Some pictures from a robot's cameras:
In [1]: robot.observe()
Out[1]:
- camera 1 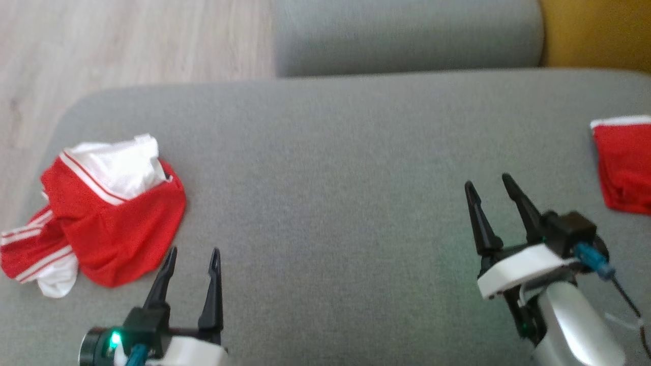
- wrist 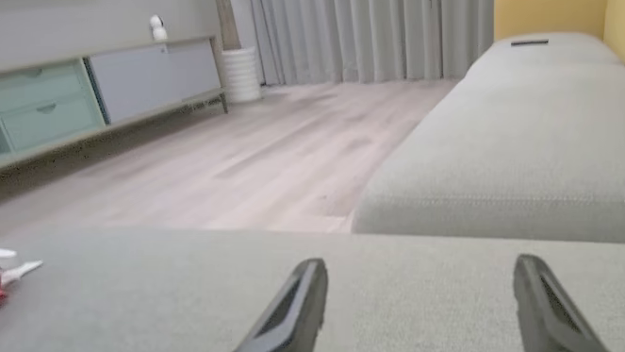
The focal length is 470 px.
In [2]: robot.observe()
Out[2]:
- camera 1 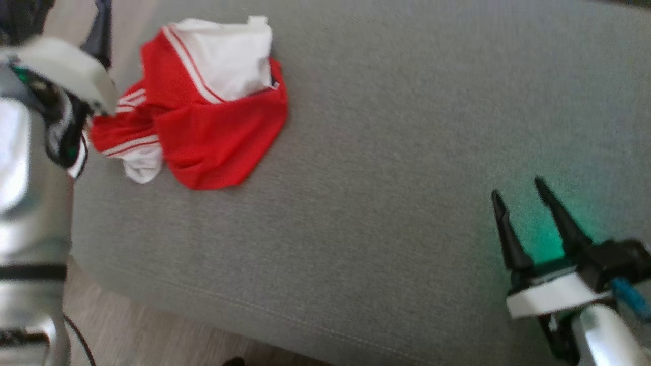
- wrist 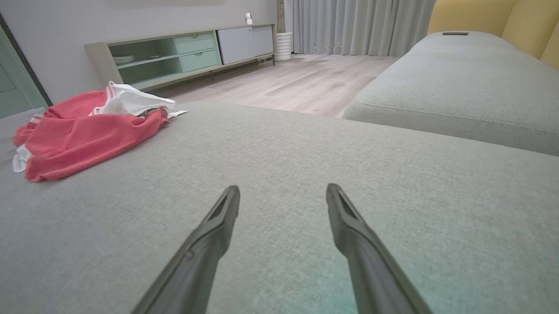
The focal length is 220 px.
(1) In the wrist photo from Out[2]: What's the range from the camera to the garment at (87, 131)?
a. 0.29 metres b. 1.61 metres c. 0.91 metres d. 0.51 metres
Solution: a
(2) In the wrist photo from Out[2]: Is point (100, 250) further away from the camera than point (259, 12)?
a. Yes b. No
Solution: b
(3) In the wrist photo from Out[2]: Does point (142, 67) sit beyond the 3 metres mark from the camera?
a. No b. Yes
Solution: a
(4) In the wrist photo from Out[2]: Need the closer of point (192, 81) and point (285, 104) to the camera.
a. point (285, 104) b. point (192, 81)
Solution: a
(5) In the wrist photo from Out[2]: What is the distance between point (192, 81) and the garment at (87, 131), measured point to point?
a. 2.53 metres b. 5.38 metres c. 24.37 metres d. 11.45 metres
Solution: a
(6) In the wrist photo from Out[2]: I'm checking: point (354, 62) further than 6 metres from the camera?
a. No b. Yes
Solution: a
